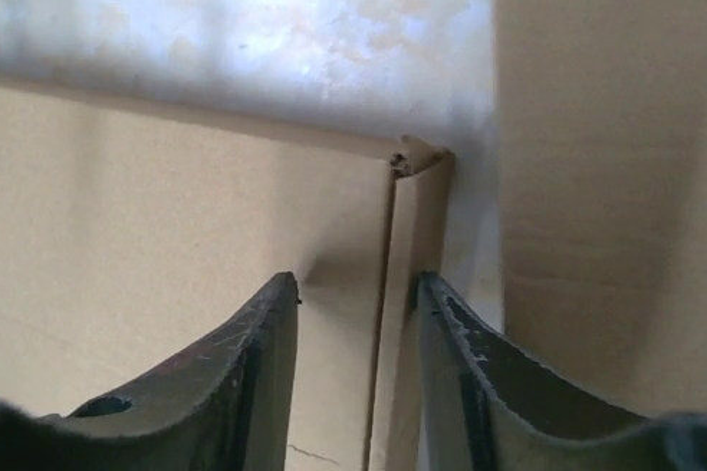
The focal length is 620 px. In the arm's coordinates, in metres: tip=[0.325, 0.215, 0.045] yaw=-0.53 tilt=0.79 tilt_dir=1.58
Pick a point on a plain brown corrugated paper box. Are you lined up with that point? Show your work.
Plain brown corrugated paper box: at (112, 210)
Where the gripper would land, going straight down: (357, 285)
Error right in the image ≈ -0.079 m
Error up in the image ≈ 0.010 m
Image right, in the arm's axes = (cos(yaw), sin(yaw)) = (cos(-0.53), sin(-0.53)) = (0.863, -0.506)
Image up, in the arm's axes = (-sin(yaw), cos(yaw)) = (0.506, 0.863)
Move = error right × image right + error up × image up = -0.079 × (0.863, -0.506) + 0.010 × (0.506, 0.863) = (-0.063, 0.049) m
New position = tip + move = (0.325, 0.215) + (-0.063, 0.049) = (0.262, 0.264) m
Length of the move = √((-0.063)² + 0.049²) = 0.080 m
Lined up (within 0.02 m)? 0.080 ≥ 0.02, so no
